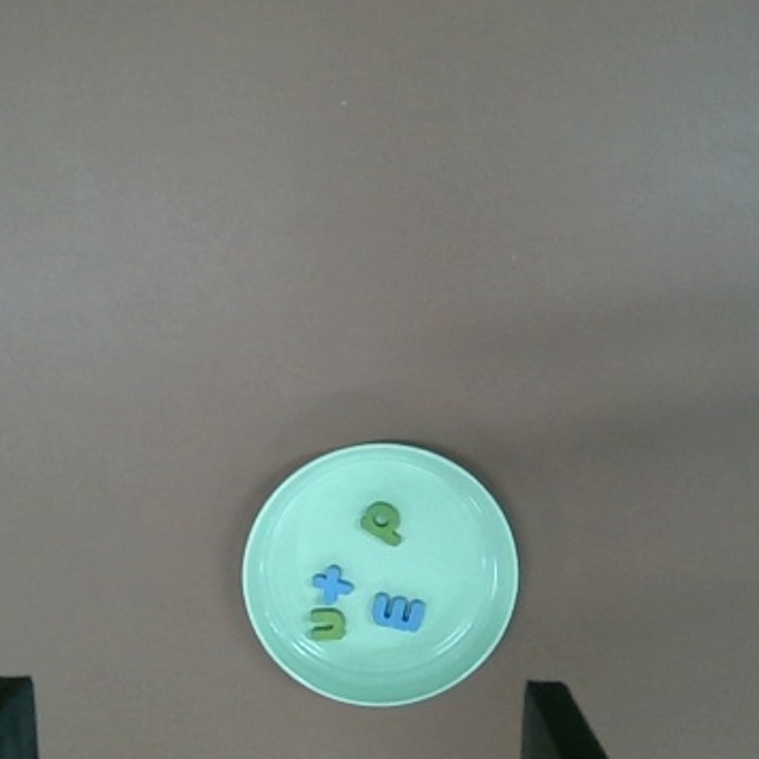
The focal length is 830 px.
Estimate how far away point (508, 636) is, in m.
0.634
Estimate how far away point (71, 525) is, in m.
0.623
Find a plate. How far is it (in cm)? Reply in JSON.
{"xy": [378, 555], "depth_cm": 62.1}
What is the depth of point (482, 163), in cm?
58.1
